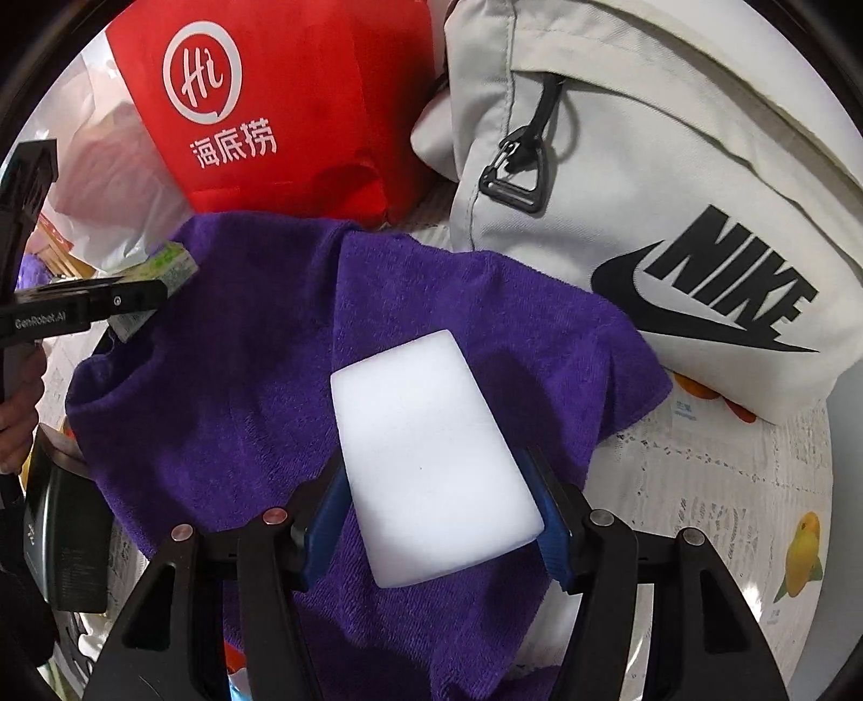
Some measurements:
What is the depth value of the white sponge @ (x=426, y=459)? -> It's about 3.7 inches away.
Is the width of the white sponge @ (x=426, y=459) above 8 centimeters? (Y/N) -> N
